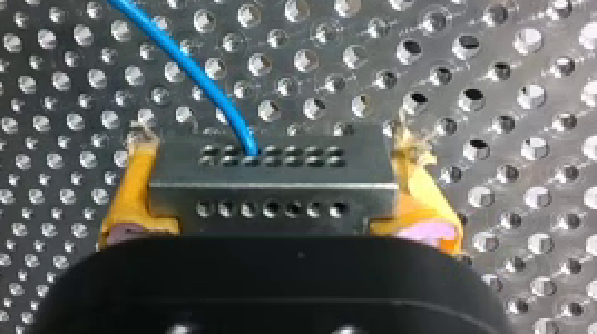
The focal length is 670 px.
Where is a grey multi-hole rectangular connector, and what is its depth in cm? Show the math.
Location: (315, 185)
Edge pixels: (149, 194), (392, 177)
Size in the image = √((392 − 149)² + (194 − 177)²) = 244 px
Real size ≈ 4.3 cm
Distance = focal length × real size / size in the image = 670 × 4.3 / 244 = 11.8 cm
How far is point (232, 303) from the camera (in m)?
0.078
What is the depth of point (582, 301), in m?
0.260
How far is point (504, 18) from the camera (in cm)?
22.5
